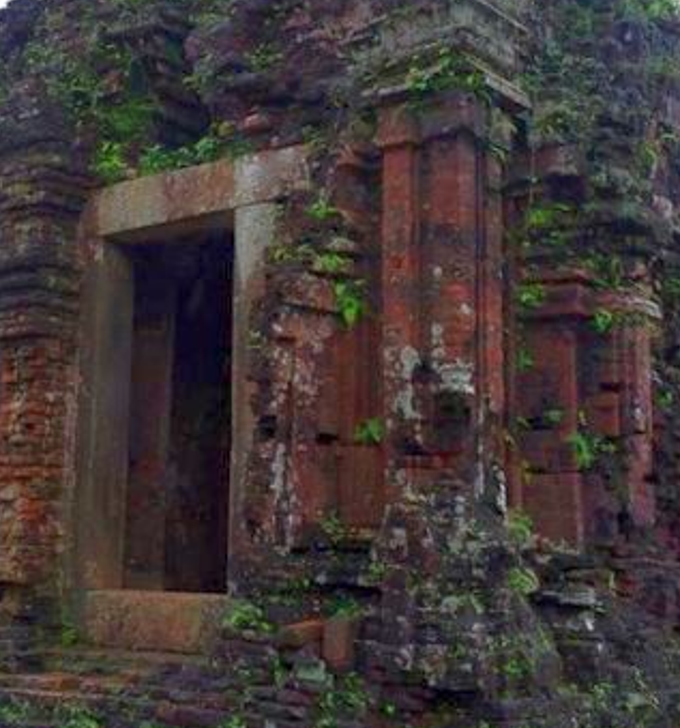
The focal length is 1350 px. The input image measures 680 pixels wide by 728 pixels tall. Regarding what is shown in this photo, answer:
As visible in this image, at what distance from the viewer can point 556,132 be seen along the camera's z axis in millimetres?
8495

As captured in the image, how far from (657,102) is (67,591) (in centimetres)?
537

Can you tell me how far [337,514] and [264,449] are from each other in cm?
56

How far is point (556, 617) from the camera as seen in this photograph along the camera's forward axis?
7.63 m

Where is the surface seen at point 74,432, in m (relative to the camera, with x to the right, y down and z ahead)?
(-1.86, 0.48, 9.40)

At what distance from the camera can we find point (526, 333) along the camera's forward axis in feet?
28.0

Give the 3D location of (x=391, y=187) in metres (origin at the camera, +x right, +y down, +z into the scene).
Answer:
(0.30, -1.01, 7.75)

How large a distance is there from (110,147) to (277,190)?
1.72 metres

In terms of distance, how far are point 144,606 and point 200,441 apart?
2.07 meters

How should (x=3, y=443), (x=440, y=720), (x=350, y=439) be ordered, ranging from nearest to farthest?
(x=440, y=720)
(x=350, y=439)
(x=3, y=443)

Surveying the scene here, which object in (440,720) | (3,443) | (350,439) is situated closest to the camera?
(440,720)

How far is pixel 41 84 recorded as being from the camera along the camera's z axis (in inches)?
382

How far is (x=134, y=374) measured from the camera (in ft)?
33.5

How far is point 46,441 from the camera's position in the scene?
9.31m

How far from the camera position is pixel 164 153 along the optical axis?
9506 millimetres

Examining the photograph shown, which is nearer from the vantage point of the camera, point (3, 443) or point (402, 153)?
point (402, 153)

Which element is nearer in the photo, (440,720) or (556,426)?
(440,720)

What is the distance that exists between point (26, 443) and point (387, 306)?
3.06 meters

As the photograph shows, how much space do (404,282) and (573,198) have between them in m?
1.60

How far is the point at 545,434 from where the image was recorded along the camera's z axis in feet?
27.6

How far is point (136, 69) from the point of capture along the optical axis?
31.3 feet

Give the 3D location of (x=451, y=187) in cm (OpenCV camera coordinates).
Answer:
(62, -98, 755)

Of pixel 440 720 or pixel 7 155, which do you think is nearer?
pixel 440 720
